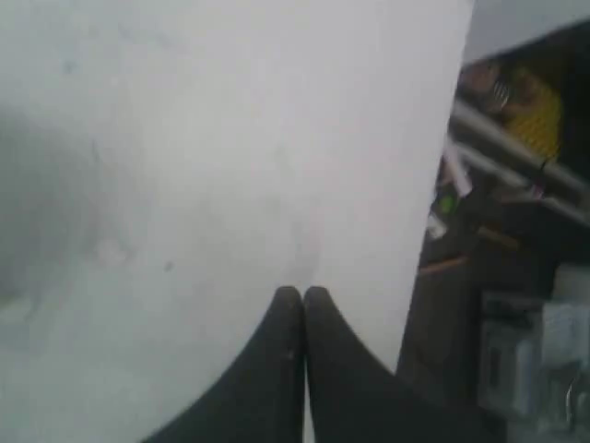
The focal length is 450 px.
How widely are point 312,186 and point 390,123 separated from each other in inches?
5.39

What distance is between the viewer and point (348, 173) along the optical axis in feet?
1.56

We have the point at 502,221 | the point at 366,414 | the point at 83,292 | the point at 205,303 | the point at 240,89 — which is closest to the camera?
the point at 366,414

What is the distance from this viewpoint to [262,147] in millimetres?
427

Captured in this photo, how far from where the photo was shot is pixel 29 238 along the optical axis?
32.0cm

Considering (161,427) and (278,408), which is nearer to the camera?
(278,408)

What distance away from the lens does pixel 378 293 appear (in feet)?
1.57

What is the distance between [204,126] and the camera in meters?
0.40

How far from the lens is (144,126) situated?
373mm

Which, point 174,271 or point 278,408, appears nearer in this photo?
point 278,408

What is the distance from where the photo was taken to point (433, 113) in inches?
22.00

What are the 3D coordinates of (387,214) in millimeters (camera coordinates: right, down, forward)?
(103, 14, 497)

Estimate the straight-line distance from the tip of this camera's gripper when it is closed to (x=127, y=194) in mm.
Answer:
275

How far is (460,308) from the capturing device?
63.73 inches

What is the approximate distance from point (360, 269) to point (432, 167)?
16.6 centimetres

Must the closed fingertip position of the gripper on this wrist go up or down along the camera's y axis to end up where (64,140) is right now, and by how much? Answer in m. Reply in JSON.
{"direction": "up", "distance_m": 0.079}

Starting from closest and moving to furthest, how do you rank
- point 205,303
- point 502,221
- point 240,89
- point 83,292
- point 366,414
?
1. point 366,414
2. point 83,292
3. point 205,303
4. point 240,89
5. point 502,221

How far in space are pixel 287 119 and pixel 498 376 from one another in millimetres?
1465

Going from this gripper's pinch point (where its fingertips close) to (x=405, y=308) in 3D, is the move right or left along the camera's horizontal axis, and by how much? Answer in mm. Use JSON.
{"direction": "right", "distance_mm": 120}

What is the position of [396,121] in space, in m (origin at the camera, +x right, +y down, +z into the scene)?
(0.119, -0.093, 0.524)

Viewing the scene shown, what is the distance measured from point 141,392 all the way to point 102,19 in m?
0.29

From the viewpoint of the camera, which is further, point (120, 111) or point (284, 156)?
point (284, 156)

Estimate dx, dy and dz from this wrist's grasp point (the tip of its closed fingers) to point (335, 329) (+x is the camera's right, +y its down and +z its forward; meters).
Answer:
(0.007, -0.008, -0.028)

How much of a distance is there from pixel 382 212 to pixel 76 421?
334 millimetres

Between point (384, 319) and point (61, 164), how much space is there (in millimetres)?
338

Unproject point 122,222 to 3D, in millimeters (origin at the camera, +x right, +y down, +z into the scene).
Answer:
(-133, 16, 353)

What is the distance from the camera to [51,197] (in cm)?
33.0
